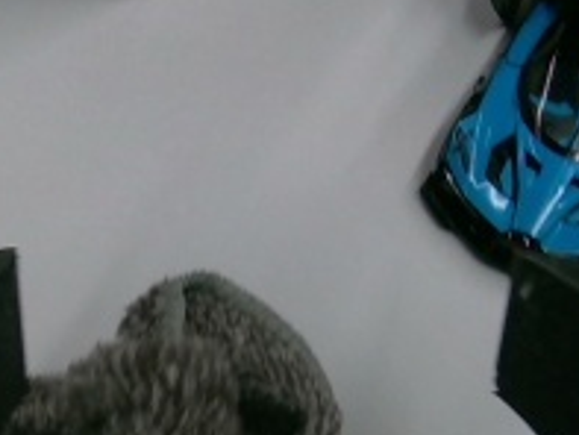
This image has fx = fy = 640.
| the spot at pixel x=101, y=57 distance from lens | 10 in. |
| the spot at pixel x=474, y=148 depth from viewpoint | 8 in. |
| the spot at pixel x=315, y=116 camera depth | 9 in. |
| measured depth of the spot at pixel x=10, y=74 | 10 in. |
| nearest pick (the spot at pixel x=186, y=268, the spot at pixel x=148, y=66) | The spot at pixel x=186, y=268. |
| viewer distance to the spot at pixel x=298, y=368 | 6 in. |
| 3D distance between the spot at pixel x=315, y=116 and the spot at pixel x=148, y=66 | 3 in. |
